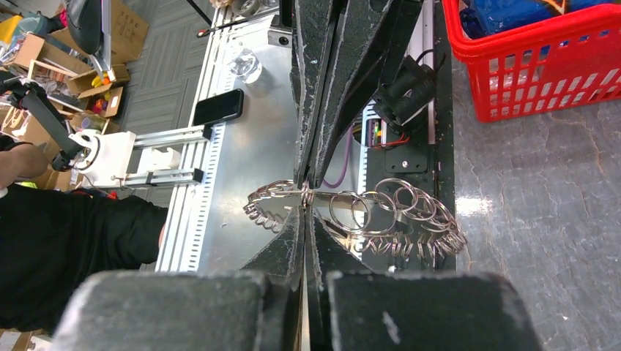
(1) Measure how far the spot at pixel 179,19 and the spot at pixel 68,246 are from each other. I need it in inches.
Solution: About 89.4 inches apart.
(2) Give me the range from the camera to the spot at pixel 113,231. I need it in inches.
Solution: Somewhere near 33.5 inches.
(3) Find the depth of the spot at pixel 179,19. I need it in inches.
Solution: I'd estimate 99.3 inches.
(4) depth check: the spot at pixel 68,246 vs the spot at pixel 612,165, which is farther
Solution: The spot at pixel 68,246 is further away.
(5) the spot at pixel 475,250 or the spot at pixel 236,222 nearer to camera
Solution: The closer one is the spot at pixel 475,250.
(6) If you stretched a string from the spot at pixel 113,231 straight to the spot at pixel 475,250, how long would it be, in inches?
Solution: Around 34.2 inches.
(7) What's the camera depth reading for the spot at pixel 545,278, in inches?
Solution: I'd estimate 16.3 inches.
